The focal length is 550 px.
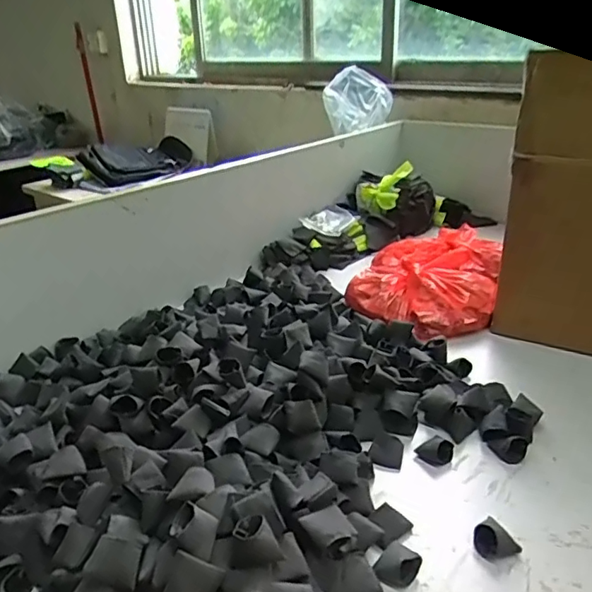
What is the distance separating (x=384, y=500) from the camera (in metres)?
0.608

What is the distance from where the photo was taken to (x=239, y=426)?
0.656 meters

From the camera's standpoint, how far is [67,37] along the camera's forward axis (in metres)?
2.406

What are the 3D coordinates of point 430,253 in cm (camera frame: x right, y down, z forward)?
(26.0, -8.1, 105.5)

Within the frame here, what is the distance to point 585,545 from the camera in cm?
55.2

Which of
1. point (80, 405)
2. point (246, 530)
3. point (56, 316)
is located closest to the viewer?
point (246, 530)

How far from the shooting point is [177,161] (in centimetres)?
204.7

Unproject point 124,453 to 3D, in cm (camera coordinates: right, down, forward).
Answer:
(-16.6, 15.2, 53.0)

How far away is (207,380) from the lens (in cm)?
71.2

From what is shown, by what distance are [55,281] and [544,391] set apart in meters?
0.774

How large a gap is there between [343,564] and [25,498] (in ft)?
1.147

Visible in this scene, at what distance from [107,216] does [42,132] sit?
1.960 m

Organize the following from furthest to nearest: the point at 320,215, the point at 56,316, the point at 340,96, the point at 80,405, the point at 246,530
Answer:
the point at 340,96
the point at 320,215
the point at 56,316
the point at 80,405
the point at 246,530

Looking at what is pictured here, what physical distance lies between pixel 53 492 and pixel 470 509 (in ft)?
1.486

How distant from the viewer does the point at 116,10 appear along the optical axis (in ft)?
7.464

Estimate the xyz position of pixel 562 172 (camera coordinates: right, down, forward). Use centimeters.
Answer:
(37.1, -17.1, 76.0)

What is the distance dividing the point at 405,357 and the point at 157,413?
14.35 inches

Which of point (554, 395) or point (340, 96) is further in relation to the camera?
point (340, 96)

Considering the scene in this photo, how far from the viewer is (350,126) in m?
1.514

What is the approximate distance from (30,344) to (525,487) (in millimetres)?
758

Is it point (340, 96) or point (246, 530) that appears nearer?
point (246, 530)

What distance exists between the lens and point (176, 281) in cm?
106.7

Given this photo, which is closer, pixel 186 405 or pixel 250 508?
pixel 250 508
